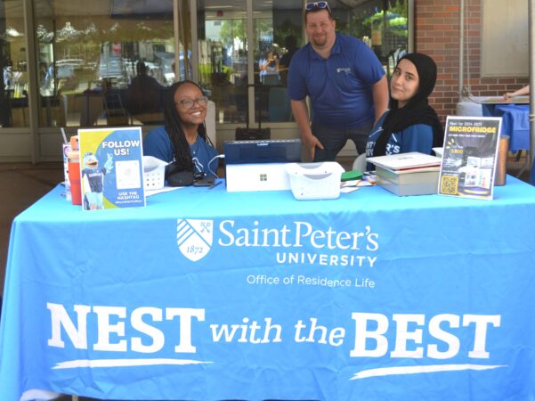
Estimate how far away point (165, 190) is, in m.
2.97
